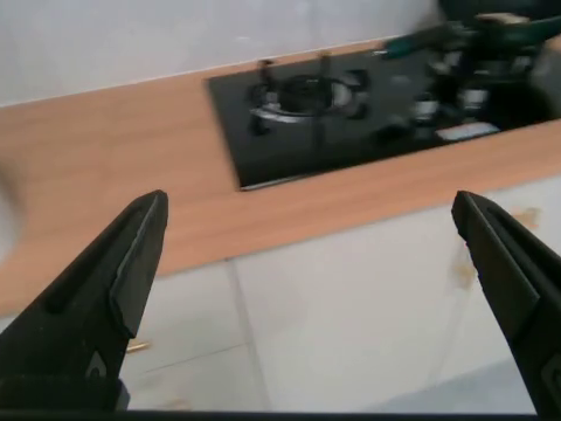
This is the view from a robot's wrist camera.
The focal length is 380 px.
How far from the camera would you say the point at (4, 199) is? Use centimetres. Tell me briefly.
The distance between the lens and the point at (4, 199) is 46.5cm.
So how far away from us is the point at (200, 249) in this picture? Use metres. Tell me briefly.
In this image, the depth of the point at (200, 249) is roughly 0.437m.
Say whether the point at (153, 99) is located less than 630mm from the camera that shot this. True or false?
false
